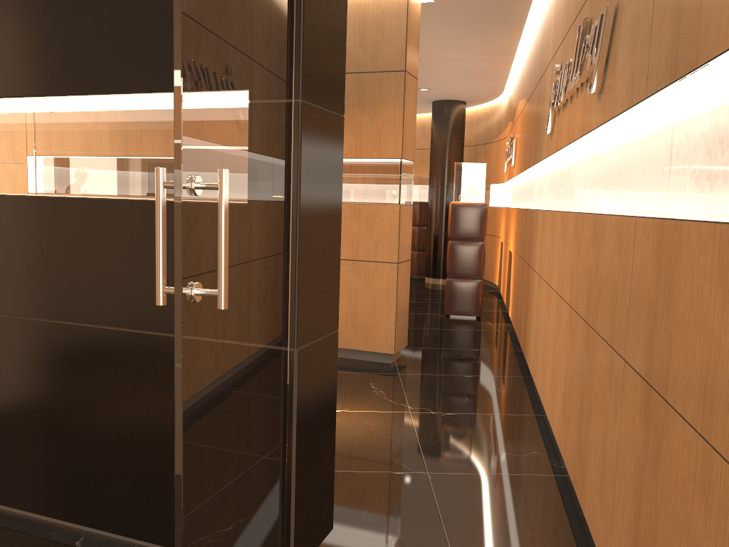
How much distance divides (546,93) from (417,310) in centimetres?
419

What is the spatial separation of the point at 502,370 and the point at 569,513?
2641 mm

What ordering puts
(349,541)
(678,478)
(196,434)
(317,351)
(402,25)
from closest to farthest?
(196,434), (678,478), (317,351), (349,541), (402,25)

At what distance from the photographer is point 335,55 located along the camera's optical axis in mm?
2420

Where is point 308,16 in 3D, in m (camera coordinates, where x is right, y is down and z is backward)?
(-0.19, -0.89, -2.18)

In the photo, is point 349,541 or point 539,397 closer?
point 349,541

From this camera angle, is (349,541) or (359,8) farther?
(359,8)

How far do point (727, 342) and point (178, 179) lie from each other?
49.6 inches

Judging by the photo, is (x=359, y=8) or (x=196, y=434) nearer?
(x=196, y=434)

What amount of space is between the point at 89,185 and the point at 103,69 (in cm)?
45

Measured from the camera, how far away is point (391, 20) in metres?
5.43

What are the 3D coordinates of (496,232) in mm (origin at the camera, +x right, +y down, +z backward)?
(2316, -718, -11074)

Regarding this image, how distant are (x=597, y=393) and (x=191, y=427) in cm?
185

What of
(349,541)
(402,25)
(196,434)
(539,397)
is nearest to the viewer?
(196,434)

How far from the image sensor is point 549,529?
2.90m

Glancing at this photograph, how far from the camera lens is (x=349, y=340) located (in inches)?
231

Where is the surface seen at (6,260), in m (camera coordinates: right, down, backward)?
(-1.53, -0.06, -2.70)

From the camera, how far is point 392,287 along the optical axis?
5.66 meters

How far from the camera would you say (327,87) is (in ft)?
7.76

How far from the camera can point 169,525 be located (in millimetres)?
2542

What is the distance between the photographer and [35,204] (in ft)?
8.59

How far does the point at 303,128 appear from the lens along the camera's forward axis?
86.6 inches

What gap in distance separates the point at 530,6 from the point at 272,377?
505cm
